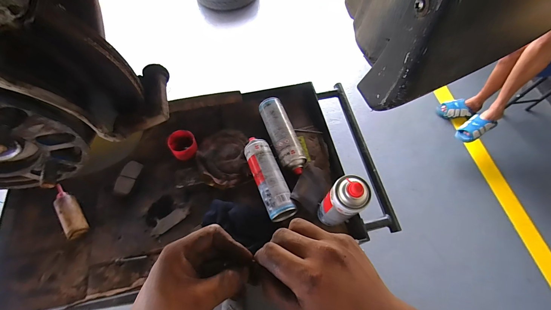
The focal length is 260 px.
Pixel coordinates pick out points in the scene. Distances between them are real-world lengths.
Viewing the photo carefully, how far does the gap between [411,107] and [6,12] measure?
1.69 metres

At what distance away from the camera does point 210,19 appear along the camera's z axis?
1973 mm

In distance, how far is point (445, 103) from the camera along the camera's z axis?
5.364 feet

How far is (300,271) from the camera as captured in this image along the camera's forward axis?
0.690ft

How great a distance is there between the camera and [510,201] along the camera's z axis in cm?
139.1

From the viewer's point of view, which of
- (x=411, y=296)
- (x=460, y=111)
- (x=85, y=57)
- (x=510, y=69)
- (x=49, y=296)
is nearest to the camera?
(x=85, y=57)

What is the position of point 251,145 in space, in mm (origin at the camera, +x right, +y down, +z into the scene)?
(-57, -22, 624)

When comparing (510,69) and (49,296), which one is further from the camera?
(510,69)

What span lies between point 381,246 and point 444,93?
3.690 ft

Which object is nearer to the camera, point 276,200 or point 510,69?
point 276,200

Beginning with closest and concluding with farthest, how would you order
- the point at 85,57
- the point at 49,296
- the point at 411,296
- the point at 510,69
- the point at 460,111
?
the point at 85,57 < the point at 49,296 < the point at 411,296 < the point at 510,69 < the point at 460,111

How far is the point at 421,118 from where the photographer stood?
1.51 meters

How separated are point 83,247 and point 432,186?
60.52 inches

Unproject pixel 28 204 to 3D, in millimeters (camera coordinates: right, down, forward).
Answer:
(-573, 116, 595)

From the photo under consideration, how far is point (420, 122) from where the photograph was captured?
150.4 cm

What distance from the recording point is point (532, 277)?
1.21m

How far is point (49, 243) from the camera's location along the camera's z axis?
58.6 cm

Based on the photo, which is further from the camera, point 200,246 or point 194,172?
point 194,172

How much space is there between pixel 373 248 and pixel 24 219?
1.29m

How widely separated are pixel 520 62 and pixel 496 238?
87.8 cm

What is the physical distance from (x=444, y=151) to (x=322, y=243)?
1573 mm

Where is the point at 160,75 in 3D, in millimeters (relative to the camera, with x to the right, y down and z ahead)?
(-128, -89, 286)

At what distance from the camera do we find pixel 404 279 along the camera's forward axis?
1195mm
